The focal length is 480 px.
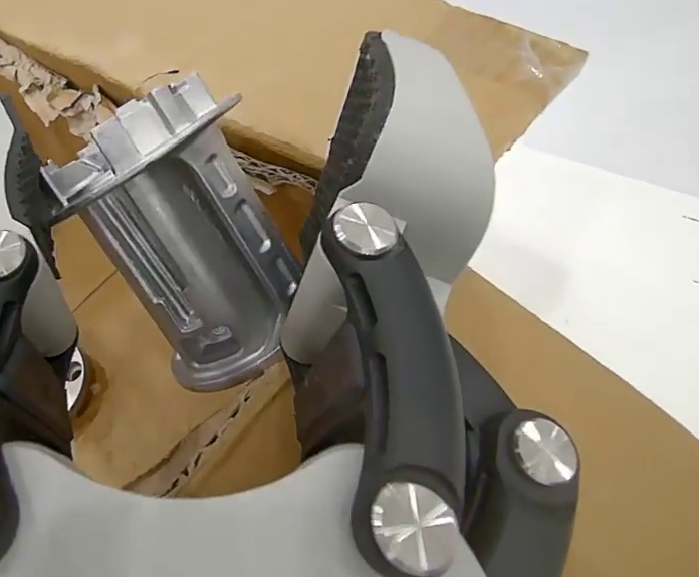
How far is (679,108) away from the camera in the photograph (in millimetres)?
1200

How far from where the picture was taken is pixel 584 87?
1249 mm

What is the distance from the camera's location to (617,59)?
129.5 cm

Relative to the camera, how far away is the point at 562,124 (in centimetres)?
119.7

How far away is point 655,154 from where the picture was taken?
114.2 cm

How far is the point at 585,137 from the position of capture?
1.17 metres
